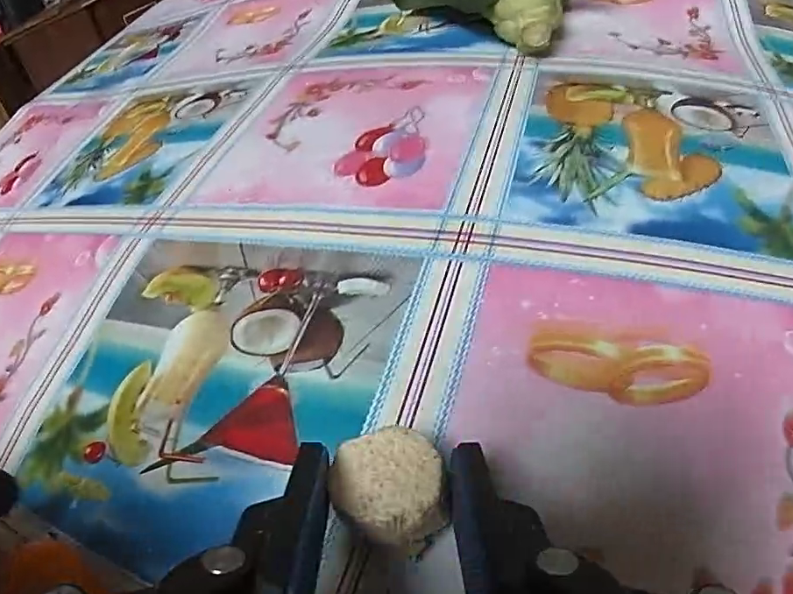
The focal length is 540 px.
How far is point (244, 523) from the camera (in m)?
0.090
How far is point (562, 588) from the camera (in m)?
0.071
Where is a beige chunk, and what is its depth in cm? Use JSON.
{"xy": [384, 481], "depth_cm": 11.9}
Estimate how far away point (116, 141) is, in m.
0.307
